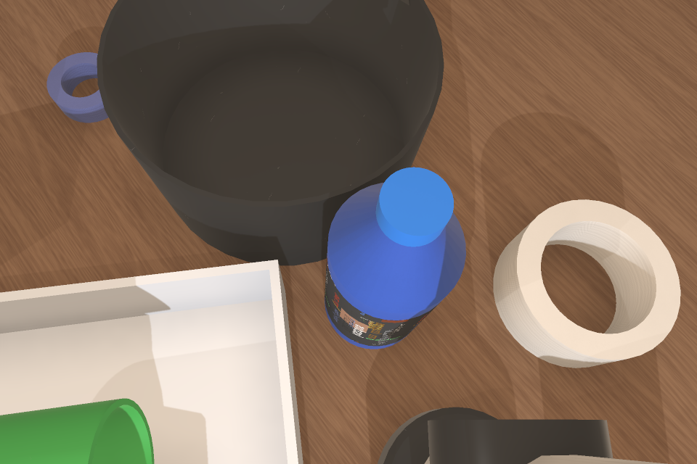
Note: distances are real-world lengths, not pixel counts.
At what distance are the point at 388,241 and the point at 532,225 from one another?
6.45 inches

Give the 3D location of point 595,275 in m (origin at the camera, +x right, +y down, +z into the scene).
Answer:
(0.185, 0.032, 0.385)

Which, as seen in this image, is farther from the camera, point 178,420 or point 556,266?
point 556,266

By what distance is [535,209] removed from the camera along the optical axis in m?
0.402

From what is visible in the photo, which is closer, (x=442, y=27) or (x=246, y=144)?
(x=246, y=144)

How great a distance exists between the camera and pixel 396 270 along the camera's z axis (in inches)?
8.91

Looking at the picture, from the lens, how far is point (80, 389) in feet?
1.096

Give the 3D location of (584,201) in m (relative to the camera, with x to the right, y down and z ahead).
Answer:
(0.162, -0.021, 0.352)

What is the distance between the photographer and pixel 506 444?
0.190 meters

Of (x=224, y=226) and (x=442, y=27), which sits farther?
(x=442, y=27)

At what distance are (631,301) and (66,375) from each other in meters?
0.385

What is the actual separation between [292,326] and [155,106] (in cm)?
18.9

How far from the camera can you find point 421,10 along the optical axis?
321 millimetres

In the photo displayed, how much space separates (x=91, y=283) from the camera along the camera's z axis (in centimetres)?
28.7

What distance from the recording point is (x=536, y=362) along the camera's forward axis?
360 millimetres

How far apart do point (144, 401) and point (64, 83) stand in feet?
0.827

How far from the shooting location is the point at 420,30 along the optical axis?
33.2cm
